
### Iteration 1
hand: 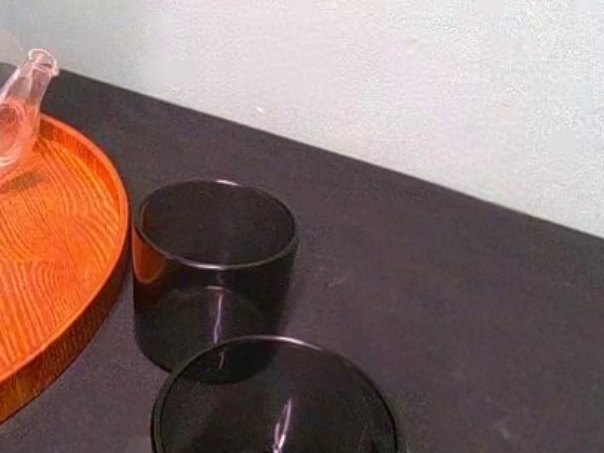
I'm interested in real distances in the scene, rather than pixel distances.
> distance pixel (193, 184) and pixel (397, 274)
12.6 centimetres
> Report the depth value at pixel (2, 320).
23.3 centimetres

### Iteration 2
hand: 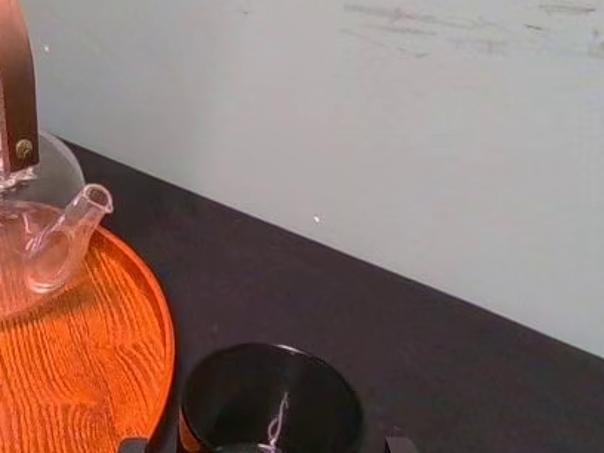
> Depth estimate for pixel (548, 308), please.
38.1 centimetres
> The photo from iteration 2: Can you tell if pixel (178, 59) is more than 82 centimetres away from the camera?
no
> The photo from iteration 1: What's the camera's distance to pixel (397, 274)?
31.6 centimetres
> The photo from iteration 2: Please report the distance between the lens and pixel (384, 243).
42.4 centimetres
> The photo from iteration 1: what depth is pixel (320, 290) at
29.4 centimetres
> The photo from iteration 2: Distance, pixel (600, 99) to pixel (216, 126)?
25.9 centimetres
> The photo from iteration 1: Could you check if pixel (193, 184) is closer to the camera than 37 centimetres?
yes
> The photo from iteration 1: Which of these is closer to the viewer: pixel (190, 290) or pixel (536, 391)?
pixel (190, 290)
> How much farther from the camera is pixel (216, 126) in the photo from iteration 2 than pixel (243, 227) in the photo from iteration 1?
20.2 centimetres
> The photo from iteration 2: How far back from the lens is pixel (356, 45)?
38.9 centimetres
